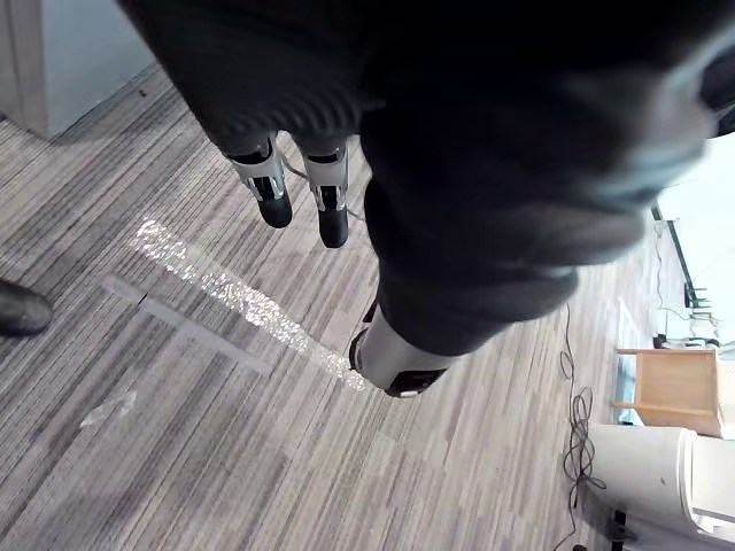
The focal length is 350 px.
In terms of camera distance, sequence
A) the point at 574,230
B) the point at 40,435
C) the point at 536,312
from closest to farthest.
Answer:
the point at 574,230
the point at 536,312
the point at 40,435

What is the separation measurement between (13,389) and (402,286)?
1.953 ft

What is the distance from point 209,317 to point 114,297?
0.141 metres

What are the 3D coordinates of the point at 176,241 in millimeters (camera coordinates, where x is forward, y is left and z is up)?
(591, 342, 79)

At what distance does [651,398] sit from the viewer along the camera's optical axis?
1848 millimetres

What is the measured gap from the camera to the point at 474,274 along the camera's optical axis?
0.233 feet

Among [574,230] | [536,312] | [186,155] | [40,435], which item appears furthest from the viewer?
[186,155]

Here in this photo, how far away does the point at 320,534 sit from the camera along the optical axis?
70.6 centimetres

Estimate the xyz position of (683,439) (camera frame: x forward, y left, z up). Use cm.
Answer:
(134.0, -120.0, -59.0)

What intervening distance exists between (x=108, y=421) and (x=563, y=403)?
5.451 ft

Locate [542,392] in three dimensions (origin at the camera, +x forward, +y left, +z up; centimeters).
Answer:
(145.0, -69.5, -43.7)

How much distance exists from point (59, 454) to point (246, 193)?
49.5 centimetres

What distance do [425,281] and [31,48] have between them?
0.587 m

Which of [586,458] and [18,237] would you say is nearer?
[18,237]

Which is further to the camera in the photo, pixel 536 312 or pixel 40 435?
pixel 40 435

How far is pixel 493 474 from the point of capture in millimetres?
1127

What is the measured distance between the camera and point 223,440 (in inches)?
23.81

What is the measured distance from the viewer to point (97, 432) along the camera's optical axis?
1.619 ft

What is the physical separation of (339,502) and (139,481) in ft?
1.293

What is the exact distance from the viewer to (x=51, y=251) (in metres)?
0.482

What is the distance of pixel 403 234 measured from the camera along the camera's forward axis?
73 mm

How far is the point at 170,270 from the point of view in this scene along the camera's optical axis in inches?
22.90

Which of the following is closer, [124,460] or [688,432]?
[124,460]
